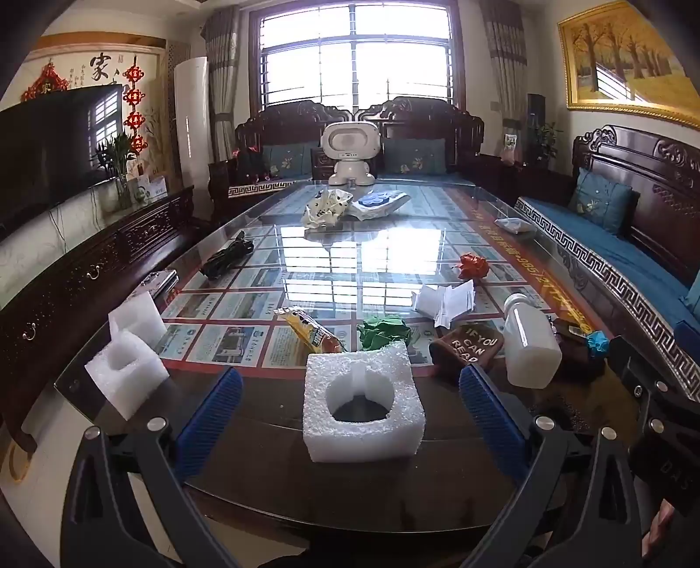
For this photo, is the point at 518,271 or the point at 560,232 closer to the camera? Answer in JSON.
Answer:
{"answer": "point at 518,271"}
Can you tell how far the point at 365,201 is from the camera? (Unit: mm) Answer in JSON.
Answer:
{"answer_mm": 717}
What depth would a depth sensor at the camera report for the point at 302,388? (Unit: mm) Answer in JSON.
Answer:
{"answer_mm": 251}
